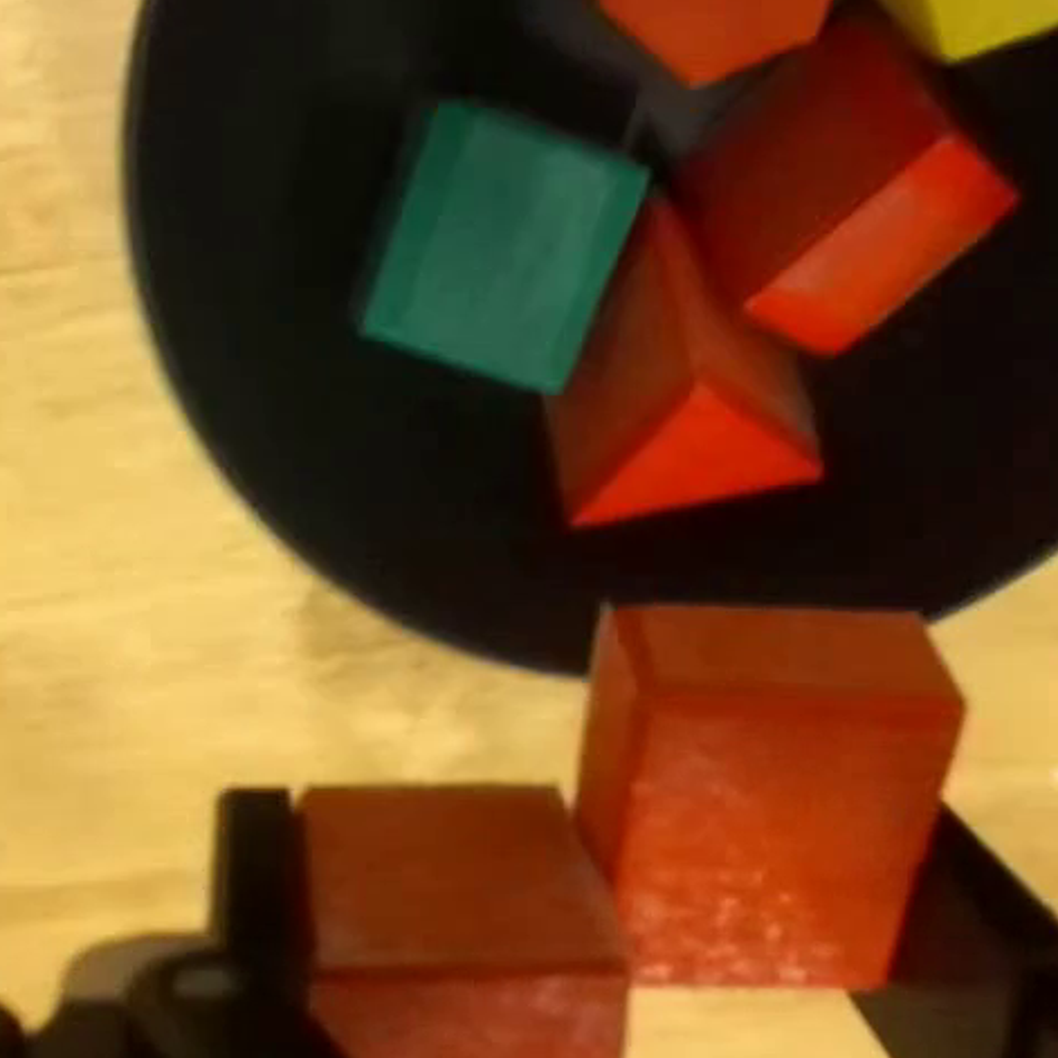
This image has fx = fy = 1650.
Would light from a torch held at the dark green block seen at column 504, row 248 have to travel right or left across the picture to reach the red wedge? Answer: right
Between the claim that the red wedge is further left than the dark green block seen at column 504, row 248 and the claim that the dark green block seen at column 504, row 248 is further left than the red wedge, which is mistaken, the first claim or the second claim? Answer: the first claim
